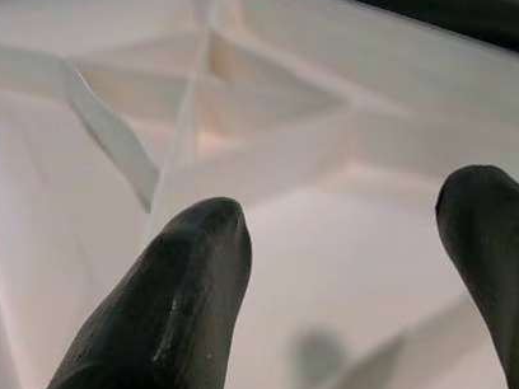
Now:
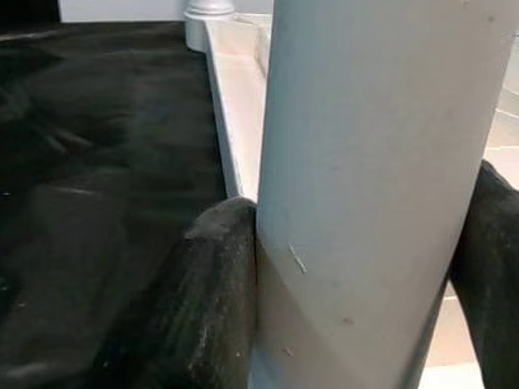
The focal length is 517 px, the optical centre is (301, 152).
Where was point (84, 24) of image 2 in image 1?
out of view
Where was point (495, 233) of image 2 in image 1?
on the gripper
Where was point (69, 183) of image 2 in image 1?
out of view
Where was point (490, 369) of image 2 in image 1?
on the gripper
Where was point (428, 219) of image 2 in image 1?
out of view
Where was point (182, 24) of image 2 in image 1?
out of view
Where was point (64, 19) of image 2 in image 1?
out of view
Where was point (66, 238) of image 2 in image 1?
out of view
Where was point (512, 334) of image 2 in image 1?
on the gripper
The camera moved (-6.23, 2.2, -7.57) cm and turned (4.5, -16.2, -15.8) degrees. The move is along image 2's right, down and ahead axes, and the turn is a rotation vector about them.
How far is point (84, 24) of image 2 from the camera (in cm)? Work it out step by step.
Same point in image 1: out of view, so can't triangulate
Estimated depth ≈ 58.7 cm
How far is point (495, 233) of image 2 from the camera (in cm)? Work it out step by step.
Same point in image 1: it moves with the camera, so can't triangulate
Estimated depth ≈ 7.5 cm
